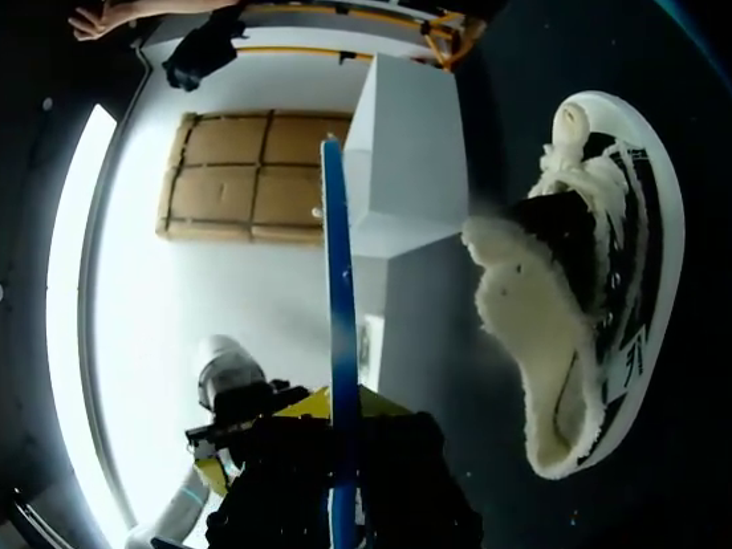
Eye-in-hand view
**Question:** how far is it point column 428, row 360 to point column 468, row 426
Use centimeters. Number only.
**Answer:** 15.4

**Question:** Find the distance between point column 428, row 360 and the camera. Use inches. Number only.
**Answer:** 17.3

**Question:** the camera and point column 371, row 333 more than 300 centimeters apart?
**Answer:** No.

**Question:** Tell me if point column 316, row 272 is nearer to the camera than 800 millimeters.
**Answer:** No.

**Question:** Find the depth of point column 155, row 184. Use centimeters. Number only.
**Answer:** 136.7

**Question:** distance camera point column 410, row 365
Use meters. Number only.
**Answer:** 0.514

